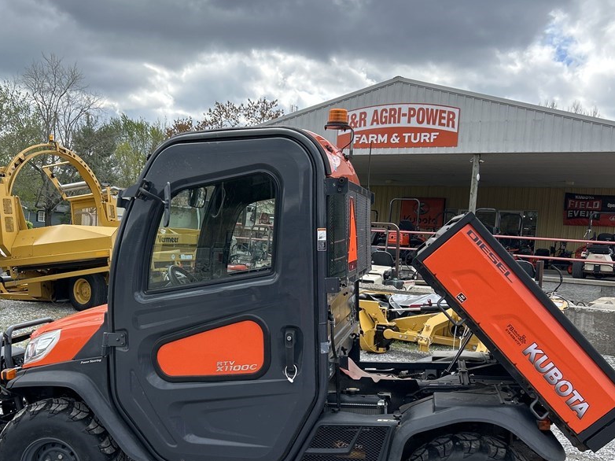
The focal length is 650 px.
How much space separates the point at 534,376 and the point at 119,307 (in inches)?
81.4

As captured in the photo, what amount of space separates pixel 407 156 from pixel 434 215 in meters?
9.22

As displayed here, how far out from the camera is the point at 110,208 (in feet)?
40.0

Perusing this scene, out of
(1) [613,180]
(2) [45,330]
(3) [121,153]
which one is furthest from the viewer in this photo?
(3) [121,153]

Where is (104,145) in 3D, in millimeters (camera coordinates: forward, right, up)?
(32769, -10298, 4299)

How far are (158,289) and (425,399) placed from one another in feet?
4.93

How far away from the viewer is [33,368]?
350cm

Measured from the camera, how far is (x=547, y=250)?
82.8 feet

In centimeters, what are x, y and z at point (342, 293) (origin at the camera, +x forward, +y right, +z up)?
(357, 19, -34)

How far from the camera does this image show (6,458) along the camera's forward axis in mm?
3346

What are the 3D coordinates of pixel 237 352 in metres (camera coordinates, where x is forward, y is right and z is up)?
(3.20, -0.35, -0.61)

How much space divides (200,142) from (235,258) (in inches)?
24.0

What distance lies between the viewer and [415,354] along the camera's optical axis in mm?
8277

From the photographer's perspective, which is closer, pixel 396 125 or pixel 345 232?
pixel 345 232

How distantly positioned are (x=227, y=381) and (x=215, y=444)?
13.4 inches

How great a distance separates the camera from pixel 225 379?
10.6 feet

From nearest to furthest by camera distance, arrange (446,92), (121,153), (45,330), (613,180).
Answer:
(45,330)
(446,92)
(613,180)
(121,153)

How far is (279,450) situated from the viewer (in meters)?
3.18

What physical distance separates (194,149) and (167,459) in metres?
1.62

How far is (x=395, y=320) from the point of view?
28.2 ft

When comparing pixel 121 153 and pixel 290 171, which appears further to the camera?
pixel 121 153

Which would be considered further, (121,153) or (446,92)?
(121,153)

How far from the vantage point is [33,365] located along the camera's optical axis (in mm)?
3535
